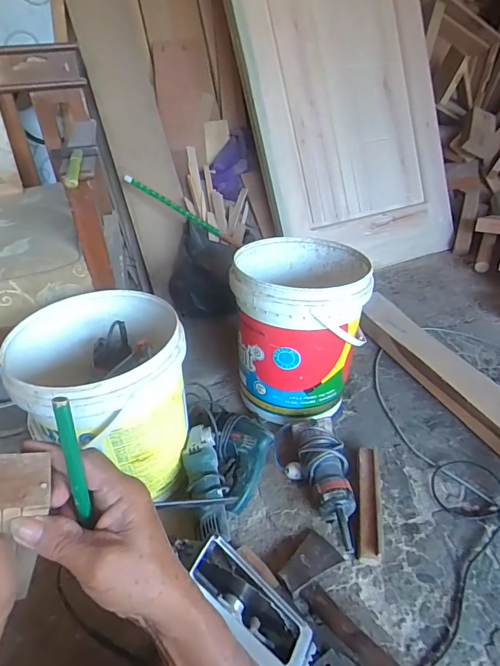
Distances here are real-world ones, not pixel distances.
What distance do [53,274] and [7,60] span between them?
0.740 metres

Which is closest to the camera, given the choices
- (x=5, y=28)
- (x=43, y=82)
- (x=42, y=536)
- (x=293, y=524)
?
(x=42, y=536)

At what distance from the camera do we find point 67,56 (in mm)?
1195

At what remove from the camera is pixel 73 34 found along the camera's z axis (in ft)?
4.615

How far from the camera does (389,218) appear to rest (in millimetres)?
1593

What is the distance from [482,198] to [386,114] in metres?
0.520

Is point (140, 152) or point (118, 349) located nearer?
point (118, 349)

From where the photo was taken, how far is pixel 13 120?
1224 mm

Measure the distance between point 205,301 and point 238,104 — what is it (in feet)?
2.758

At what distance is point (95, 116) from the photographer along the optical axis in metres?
1.425

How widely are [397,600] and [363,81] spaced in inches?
60.31

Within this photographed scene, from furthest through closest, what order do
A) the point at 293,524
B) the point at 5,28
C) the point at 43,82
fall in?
the point at 5,28
the point at 43,82
the point at 293,524

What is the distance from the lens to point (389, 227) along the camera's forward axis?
1605mm

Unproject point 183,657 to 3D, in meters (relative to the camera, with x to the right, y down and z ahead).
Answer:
(-0.048, 0.235, 0.302)

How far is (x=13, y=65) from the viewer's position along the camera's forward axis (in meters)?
1.167

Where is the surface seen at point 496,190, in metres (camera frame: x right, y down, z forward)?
(0.981, -0.568, 1.667)

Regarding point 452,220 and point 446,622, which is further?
point 452,220

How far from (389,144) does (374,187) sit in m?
0.170

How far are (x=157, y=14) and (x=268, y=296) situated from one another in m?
1.367

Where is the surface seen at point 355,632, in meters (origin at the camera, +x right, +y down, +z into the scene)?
(0.162, 0.458, 0.639)

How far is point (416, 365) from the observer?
1.113 meters

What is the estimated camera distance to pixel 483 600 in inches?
27.59

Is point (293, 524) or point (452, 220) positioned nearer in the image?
point (293, 524)
